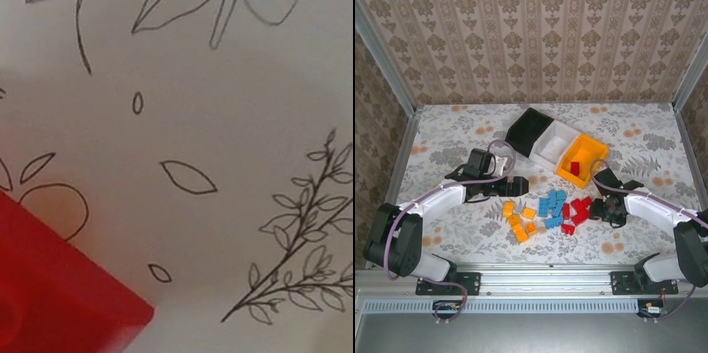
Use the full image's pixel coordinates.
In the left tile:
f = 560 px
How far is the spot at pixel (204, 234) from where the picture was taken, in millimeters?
98mm.

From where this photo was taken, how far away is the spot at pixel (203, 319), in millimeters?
101mm.

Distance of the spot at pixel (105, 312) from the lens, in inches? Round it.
3in.

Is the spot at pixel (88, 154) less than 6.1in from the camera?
Yes.

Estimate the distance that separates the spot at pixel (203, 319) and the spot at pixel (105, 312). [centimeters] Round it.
3cm.

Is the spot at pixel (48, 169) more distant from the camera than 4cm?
Yes.

